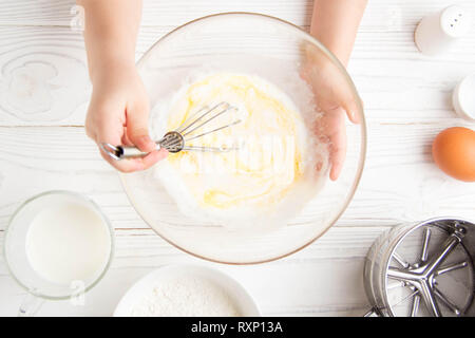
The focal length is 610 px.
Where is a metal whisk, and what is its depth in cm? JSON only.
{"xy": [182, 134], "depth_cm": 50.5}
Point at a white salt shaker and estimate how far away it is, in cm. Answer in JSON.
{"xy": [441, 30], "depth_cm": 53.8}
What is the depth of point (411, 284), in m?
0.540
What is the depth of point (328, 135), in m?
0.494
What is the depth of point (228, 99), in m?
0.515
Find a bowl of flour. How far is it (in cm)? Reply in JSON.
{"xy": [187, 295], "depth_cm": 53.2}
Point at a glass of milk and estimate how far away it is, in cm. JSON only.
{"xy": [57, 247], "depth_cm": 52.7}
